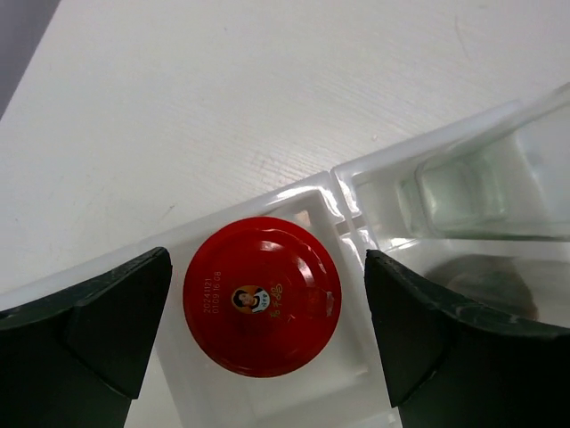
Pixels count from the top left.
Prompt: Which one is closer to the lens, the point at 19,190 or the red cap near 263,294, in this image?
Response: The red cap near 263,294 is closest.

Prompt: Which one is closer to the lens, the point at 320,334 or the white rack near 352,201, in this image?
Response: The point at 320,334 is closest.

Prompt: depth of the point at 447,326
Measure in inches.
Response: Close to 3.0 inches.

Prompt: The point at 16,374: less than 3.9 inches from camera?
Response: Yes

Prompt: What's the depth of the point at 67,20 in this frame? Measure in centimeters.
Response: Roughly 29.9 centimeters from the viewpoint.

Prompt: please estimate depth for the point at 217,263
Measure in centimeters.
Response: The point at 217,263 sits about 14.2 centimeters away.

